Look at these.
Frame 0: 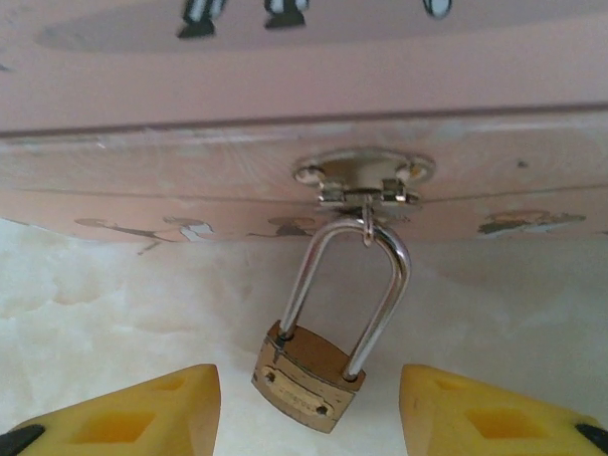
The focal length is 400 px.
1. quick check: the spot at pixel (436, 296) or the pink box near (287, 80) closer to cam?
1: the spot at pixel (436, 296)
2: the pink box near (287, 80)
2
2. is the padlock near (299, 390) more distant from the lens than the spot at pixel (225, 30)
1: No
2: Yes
2
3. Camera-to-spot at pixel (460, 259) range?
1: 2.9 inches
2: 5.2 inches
2
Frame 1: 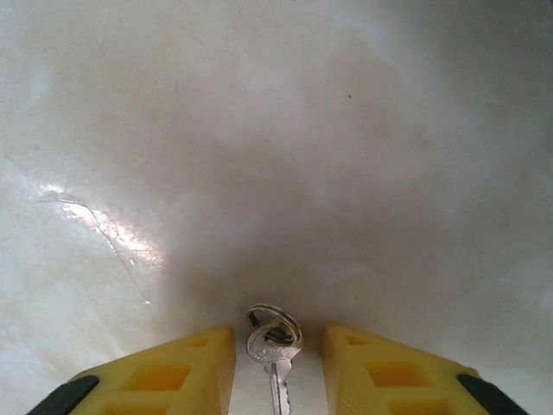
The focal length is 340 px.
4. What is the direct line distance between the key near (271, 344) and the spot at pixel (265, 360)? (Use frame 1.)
0.2 inches
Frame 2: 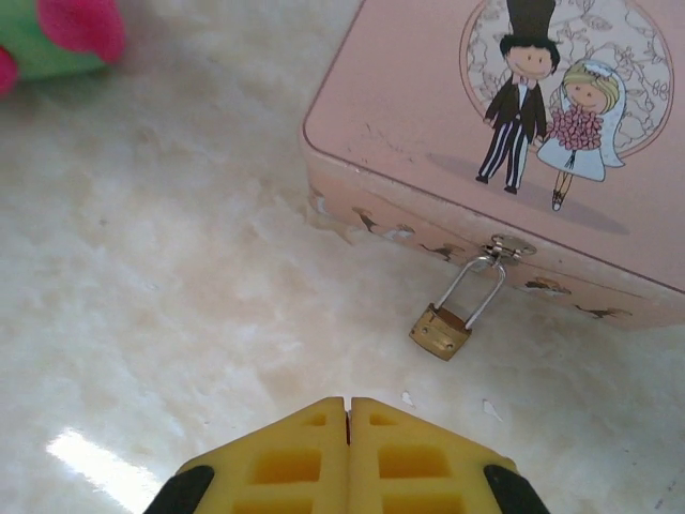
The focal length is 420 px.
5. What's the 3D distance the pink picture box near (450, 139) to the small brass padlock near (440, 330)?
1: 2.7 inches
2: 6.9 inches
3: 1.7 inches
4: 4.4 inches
4
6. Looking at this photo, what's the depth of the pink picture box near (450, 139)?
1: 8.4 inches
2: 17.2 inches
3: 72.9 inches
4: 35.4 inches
1
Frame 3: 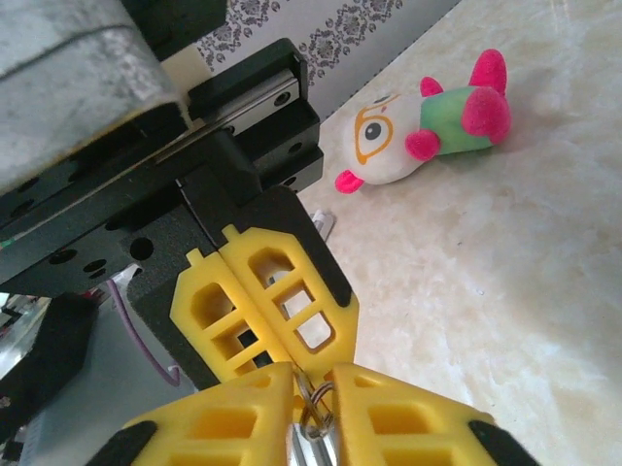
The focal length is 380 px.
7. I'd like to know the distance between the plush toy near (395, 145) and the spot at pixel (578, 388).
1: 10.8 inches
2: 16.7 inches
1
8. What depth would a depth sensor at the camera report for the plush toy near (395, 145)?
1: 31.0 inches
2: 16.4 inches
2
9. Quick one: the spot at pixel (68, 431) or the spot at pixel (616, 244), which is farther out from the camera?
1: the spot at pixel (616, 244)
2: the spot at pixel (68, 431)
2
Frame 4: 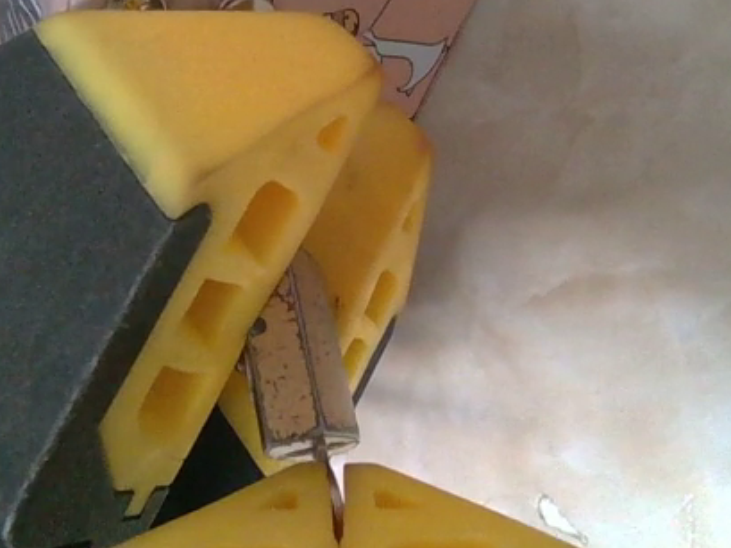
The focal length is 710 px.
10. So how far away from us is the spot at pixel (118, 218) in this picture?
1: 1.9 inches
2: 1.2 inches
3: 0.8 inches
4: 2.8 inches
4
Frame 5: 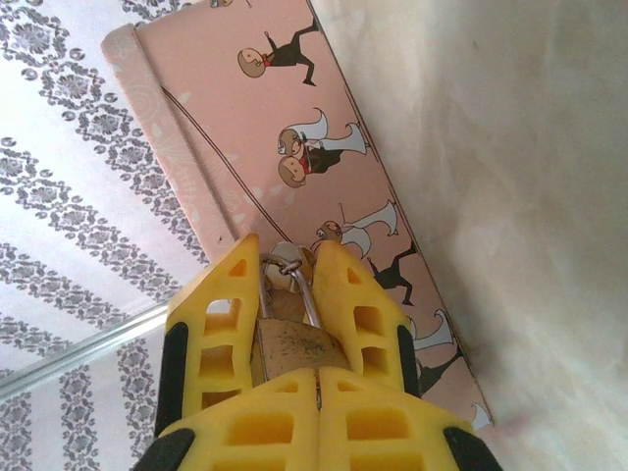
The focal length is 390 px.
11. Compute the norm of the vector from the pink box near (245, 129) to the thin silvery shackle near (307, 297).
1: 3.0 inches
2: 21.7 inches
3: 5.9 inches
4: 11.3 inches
1
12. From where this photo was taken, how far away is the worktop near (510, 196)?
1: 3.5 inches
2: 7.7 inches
1
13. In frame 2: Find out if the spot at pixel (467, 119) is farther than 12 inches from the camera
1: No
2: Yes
1
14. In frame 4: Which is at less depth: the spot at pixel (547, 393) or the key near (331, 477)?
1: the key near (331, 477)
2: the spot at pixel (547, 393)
1
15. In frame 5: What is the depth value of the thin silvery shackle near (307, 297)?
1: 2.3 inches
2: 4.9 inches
2
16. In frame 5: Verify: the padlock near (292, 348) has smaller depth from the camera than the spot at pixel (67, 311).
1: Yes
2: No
1
